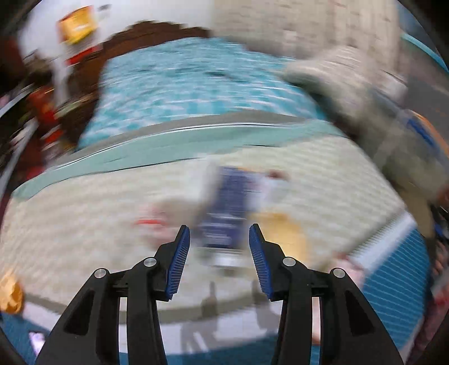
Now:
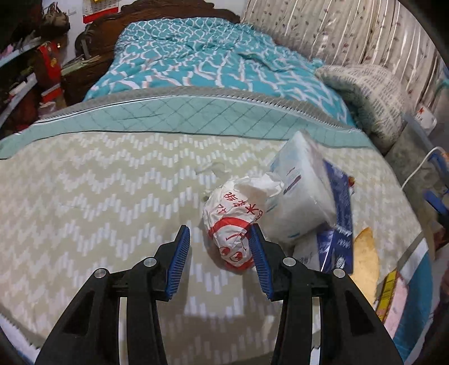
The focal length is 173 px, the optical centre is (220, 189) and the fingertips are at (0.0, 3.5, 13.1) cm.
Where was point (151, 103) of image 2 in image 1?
[128, 145]
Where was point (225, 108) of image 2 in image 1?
[190, 136]
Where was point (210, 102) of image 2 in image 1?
[176, 135]
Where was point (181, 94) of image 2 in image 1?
[151, 133]
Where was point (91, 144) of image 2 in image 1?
[92, 183]
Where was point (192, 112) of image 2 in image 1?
[163, 146]
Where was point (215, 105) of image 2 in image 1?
[181, 136]
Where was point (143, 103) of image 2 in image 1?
[122, 147]
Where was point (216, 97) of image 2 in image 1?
[180, 129]
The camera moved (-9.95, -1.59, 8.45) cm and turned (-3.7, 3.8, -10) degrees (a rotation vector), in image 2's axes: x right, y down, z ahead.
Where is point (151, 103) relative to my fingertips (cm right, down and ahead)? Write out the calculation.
Match in image 1: (128, 145)
Lens distortion: too large to triangulate
Depth by eye ≈ 25.1 cm
Right of the camera ≈ -11.7 cm
Down from the camera ≈ -14.6 cm
Offset = (right, down, depth) - fingertips = (-11.7, -14.6, 25.1) - (0.0, 3.5, 13.1) = (-11.7, -18.1, 12.0) cm
Between the fingers? no
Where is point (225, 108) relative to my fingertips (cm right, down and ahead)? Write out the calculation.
Match in image 1: (190, 136)
Lens distortion: too large to triangulate
Depth by eye ≈ 27.5 cm
Right of the camera ≈ 0.9 cm
Down from the camera ≈ -13.8 cm
Offset = (right, down, depth) - fingertips = (0.9, -13.8, 27.5) - (0.0, 3.5, 13.1) = (0.9, -17.3, 14.4) cm
Between the fingers? no
